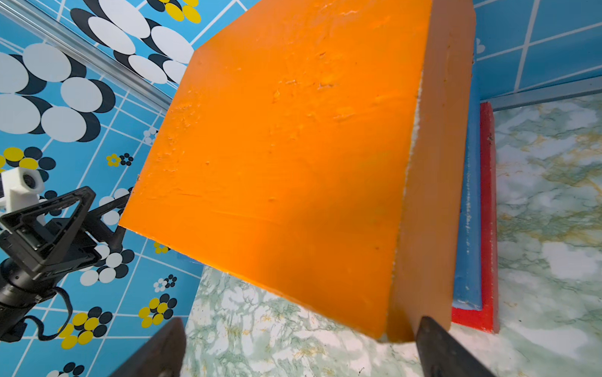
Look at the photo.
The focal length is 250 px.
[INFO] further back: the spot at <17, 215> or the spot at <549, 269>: The spot at <549, 269>.
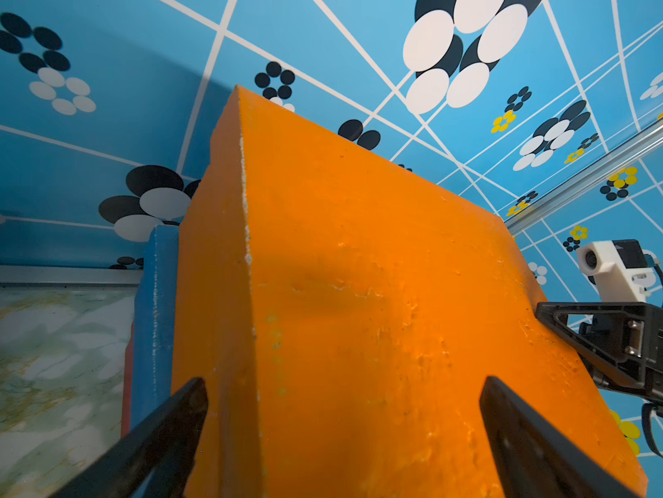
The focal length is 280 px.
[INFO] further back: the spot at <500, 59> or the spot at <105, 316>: The spot at <105, 316>.
